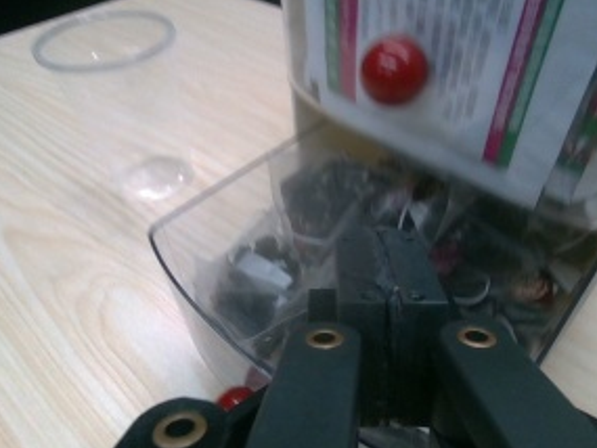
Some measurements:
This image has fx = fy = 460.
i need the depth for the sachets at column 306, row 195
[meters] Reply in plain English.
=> The sachets at column 306, row 195 sits 0.193 meters from the camera.
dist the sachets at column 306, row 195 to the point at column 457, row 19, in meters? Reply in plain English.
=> The Euclidean distance from the sachets at column 306, row 195 to the point at column 457, row 19 measures 0.101 meters.
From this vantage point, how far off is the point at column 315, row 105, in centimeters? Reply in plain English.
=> The point at column 315, row 105 appears at a camera distance of 16.4 centimeters.
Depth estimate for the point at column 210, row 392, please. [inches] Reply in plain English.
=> The estimated depth of the point at column 210, row 392 from the camera is 8.0 inches.
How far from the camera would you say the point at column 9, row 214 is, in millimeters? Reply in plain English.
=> The z-distance from the camera to the point at column 9, row 214 is 295 millimeters.
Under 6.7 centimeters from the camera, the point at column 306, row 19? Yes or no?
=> no
